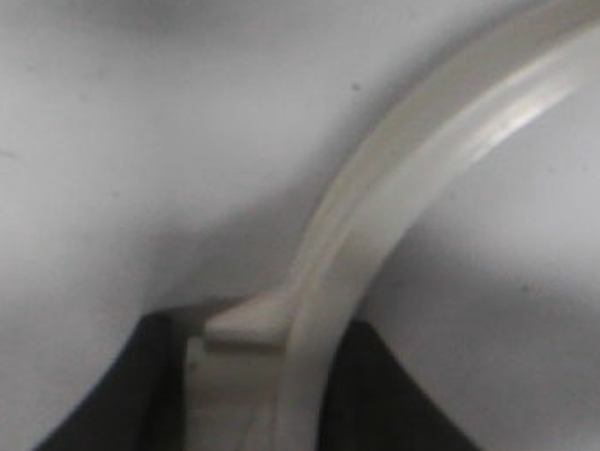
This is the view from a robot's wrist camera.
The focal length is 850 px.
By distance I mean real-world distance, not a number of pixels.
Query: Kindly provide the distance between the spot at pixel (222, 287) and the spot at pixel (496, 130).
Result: Best guess: 1.7 inches.
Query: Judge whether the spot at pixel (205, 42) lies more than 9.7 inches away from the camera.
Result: no
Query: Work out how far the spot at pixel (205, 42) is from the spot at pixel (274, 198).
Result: I'd say 0.9 inches.
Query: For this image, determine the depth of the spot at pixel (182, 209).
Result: I'd say 4.7 inches.
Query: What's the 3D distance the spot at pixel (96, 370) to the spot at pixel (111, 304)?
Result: roughly 0.4 inches
